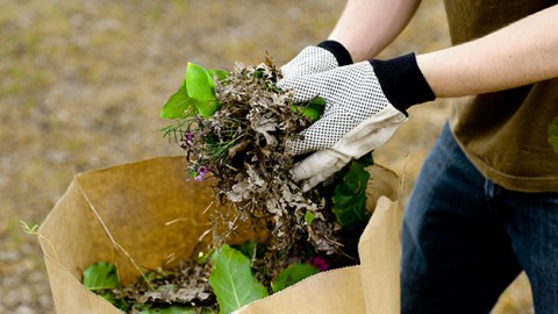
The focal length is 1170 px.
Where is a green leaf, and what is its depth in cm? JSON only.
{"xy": [351, 198], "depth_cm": 140.3}
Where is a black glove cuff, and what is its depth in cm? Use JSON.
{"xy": [402, 81], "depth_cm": 133.9}
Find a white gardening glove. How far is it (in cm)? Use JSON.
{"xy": [352, 113], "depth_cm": 133.8}
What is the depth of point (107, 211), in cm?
151.2
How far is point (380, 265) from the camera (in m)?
1.31
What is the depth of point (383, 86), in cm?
133.4
